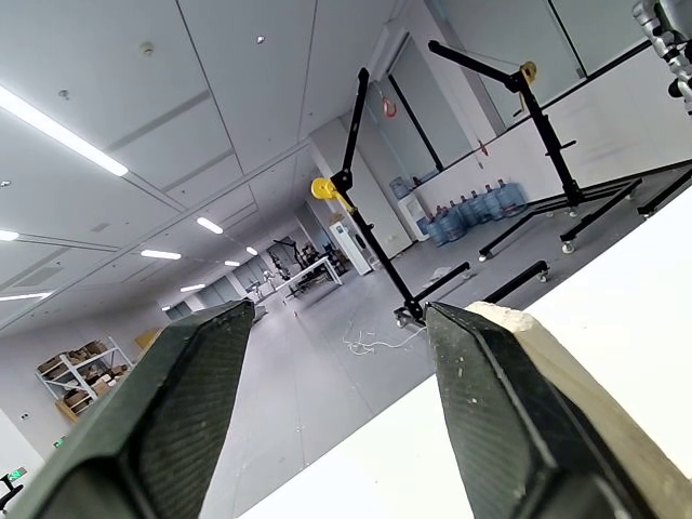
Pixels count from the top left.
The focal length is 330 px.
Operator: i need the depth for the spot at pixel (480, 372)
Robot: 0.067 m.
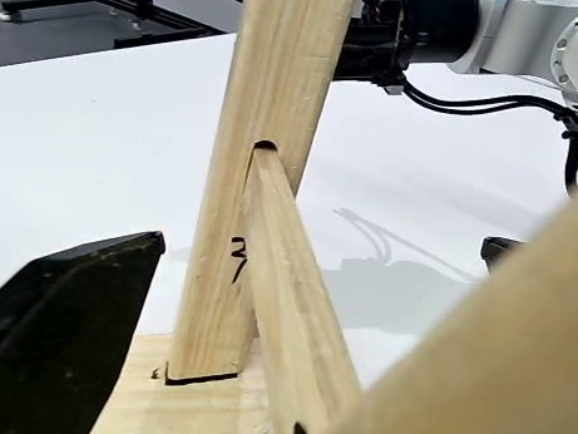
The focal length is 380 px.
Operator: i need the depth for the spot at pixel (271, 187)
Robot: 0.125 m.
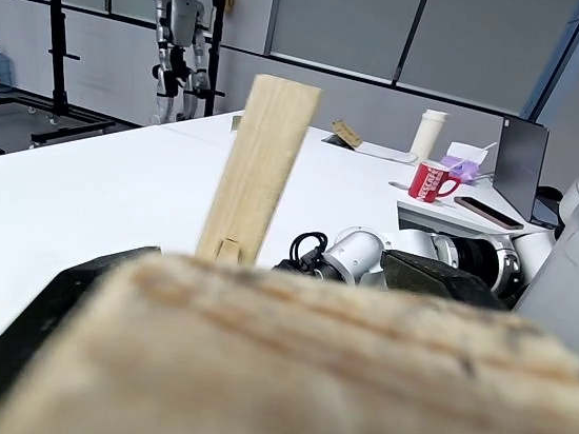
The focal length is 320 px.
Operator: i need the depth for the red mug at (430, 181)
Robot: 0.802 m.
